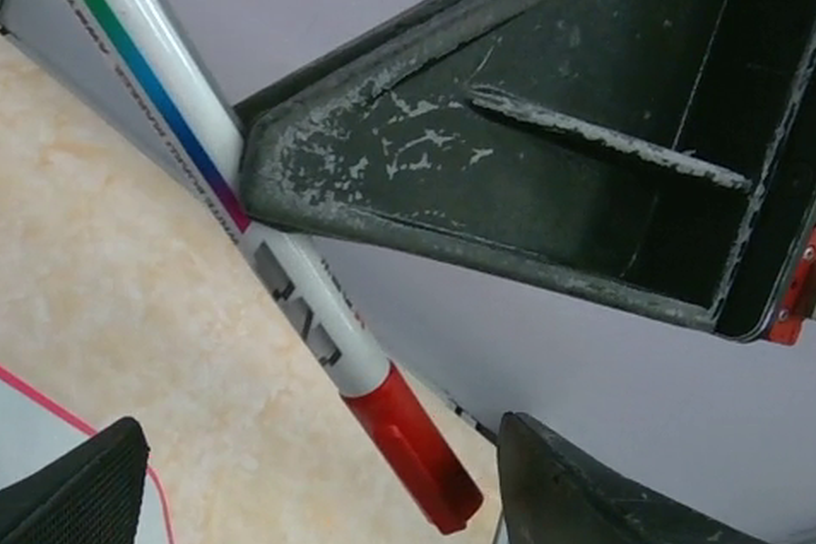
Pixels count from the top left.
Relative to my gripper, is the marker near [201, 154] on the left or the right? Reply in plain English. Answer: In this image, the marker near [201, 154] sits on the gripper's left.
